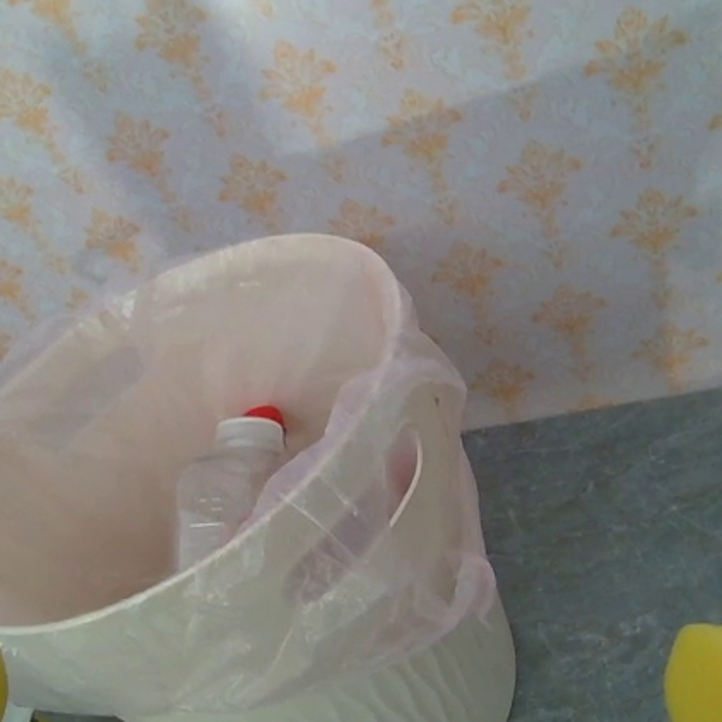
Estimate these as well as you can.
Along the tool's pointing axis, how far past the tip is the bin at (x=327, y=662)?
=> That'd be 11.5 cm.
